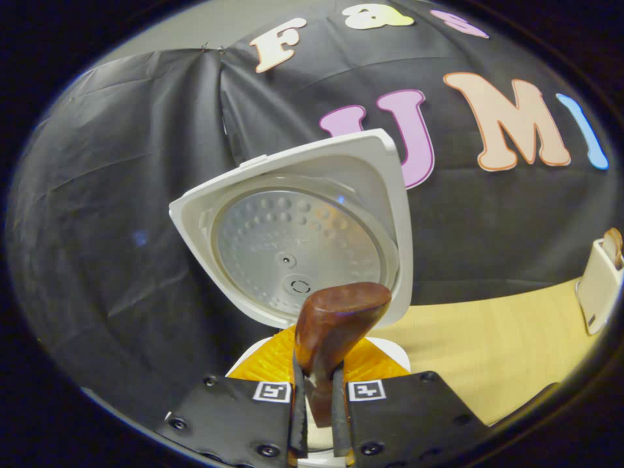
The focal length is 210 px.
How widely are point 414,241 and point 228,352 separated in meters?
0.82

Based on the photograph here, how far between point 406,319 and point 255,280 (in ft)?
1.27

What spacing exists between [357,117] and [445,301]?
2.184 ft

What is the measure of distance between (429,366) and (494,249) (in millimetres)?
401

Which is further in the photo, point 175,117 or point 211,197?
point 175,117

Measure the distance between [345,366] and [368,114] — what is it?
54.1cm

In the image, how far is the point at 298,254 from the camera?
0.19 metres

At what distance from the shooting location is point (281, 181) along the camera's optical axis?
0.16 m

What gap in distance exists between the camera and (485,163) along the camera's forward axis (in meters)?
0.35

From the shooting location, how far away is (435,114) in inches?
14.07

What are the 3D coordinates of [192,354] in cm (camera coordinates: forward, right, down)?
(52.9, -43.2, 48.0)

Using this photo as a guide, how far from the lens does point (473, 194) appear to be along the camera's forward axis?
40.4cm

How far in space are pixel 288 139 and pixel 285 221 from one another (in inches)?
17.21

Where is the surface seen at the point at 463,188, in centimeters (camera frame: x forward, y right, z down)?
(41.2, 37.8, -13.2)

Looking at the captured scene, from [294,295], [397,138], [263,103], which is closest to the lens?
[294,295]

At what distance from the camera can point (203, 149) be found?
0.61 metres

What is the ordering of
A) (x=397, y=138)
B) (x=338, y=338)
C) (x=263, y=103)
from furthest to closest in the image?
1. (x=263, y=103)
2. (x=397, y=138)
3. (x=338, y=338)

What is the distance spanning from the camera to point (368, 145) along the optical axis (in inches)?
4.67

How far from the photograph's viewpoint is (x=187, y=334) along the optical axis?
56.0 cm

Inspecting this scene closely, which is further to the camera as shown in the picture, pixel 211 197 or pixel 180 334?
pixel 180 334

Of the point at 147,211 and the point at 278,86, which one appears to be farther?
the point at 147,211

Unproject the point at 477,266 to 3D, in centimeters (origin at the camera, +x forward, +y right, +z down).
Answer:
(46.0, 48.0, 10.4)

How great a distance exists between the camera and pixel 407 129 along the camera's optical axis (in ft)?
1.30
